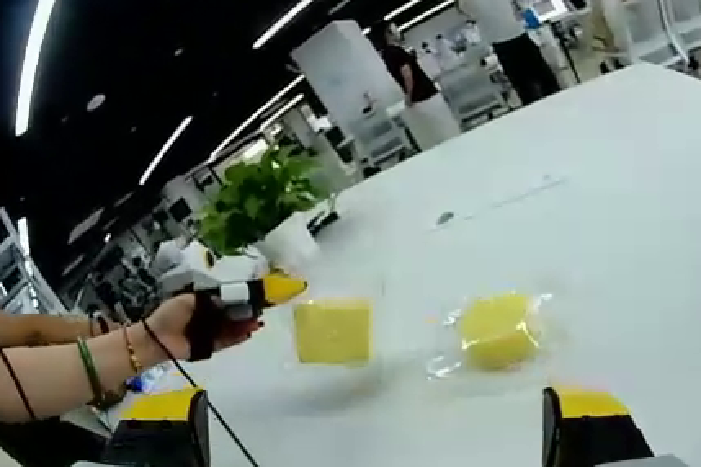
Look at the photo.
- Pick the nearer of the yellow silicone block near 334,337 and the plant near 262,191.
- the yellow silicone block
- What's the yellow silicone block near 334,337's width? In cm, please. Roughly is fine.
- roughly 9 cm
